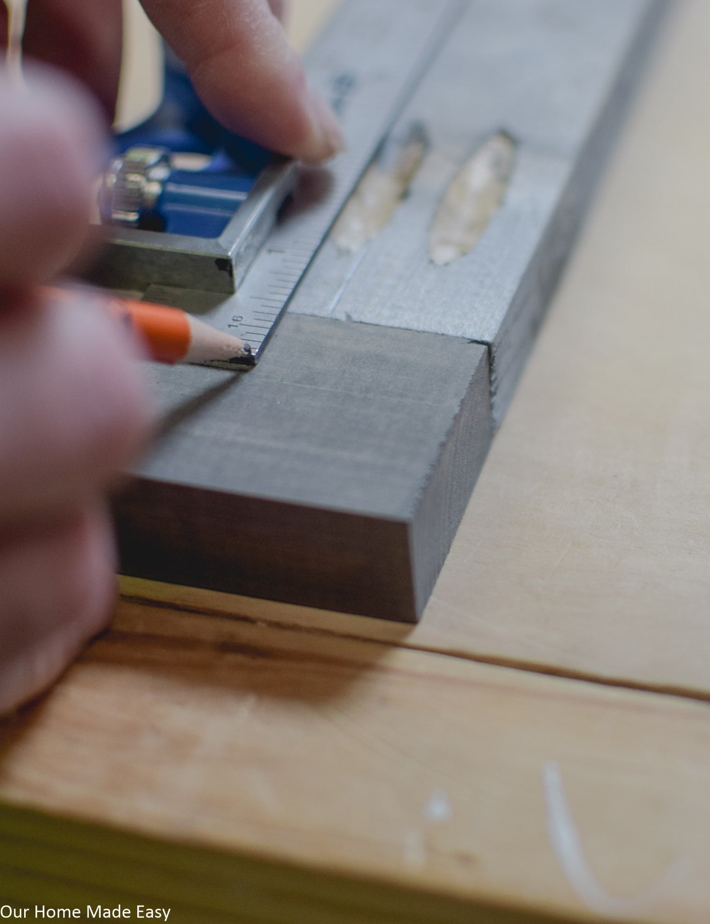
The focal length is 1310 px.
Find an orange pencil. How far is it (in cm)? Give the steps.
Pixel: (171, 331)
Endpoints: (51, 288), (249, 360)
Size in pixels = sqrt((249 - 51)^2 + (360 - 288)^2) = 211 px
True size ≈ 3.8 cm
Depth = focal length * true size / size in pixels = 1310 * 3.8 / 211 = 23.6 cm
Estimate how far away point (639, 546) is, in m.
0.25
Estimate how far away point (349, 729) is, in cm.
22.6
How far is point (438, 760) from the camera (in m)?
0.22
